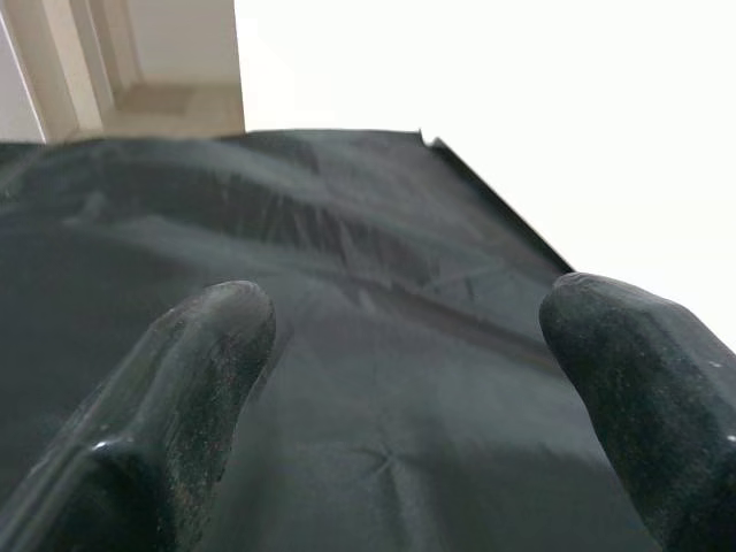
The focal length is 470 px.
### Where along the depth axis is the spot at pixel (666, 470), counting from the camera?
66mm.

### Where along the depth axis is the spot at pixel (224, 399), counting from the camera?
75mm.

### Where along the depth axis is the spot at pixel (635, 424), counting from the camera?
71mm.

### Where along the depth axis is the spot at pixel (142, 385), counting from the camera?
62mm.

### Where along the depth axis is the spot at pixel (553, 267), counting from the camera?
335mm.

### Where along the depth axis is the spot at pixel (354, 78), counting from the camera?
487mm.

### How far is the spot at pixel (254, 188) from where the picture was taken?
382mm.

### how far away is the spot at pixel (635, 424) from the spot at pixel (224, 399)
64mm.

